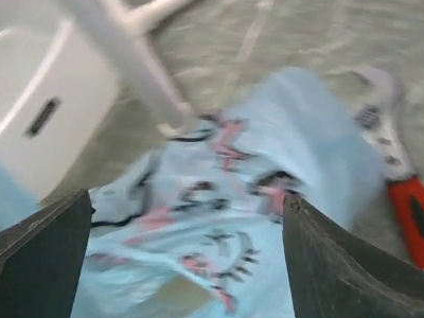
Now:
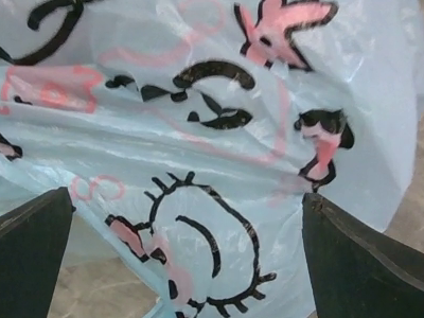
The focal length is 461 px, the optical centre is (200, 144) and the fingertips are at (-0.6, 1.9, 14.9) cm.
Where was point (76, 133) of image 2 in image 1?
[167, 236]
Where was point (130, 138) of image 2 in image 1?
[186, 229]
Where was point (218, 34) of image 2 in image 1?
[196, 168]
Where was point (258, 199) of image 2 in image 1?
[247, 229]
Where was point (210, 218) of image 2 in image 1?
[228, 248]
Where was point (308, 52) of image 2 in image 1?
[242, 148]
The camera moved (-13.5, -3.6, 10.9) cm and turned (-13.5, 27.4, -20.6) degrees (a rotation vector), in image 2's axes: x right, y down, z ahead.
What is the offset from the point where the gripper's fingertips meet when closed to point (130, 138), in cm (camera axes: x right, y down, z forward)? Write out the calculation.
In image 1: (186, 229)
Lens distortion: small
Corrected for the turn = (186, 229) rotated by (13.5, -27.4, 20.6) degrees = (-65, 68)
Disparity in x = -65 - 130 = -195 px
Pixels from centre = -65 - 200 = -265 px
Depth = (focal length * move right - pixels from centre * move ahead) / disparity = (461 * (-13.5) - (-265) * 10.9) / (-195) = (-6223.5 - (-2888.5)) / (-195) = -3335 / (-195) = 17.1 cm
Right of the camera = (x - centre x) * depth / focal length = (130 - 200) * 17.1 / 461 = -2.6 cm
Down from the camera = (y - centre y) * depth / focal length = (138 - 144) * 17.1 / 461 = -0.2 cm
Offset = (right, down, depth) - fingertips = (-2.6, -0.2, 17.1) - (-0.6, 1.9, 14.9) = (-2.0, -2.1, 2.2) cm
Would the fingertips close on that exact spot? no
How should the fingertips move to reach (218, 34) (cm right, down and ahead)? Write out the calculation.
In image 1: (196, 168)
Lens distortion: small
Corrected for the turn = (196, 168) rotated by (13.5, -27.4, 20.6) degrees = (-30, 7)
Disparity in x = -30 - 218 = -248 px
Pixels from centre = -30 - 200 = -230 px
Depth = (focal length * move right - pixels from centre * move ahead) / disparity = (461 * (-13.5) - (-230) * 10.9) / (-248) = (-6223.5 - (-2507)) / (-248) = -3716.5 / (-248) = 15.0 cm
Right of the camera = (x - centre x) * depth / focal length = (218 - 200) * 15.0 / 461 = 0.6 cm
Down from the camera = (y - centre y) * depth / focal length = (34 - 144) * 15.0 / 461 = -3.6 cm
Offset = (right, down, depth) - fingertips = (0.6, -3.6, 15.0) - (-0.6, 1.9, 14.9) = (1.2, -5.5, 0.1) cm
Would the fingertips close on that exact spot? no
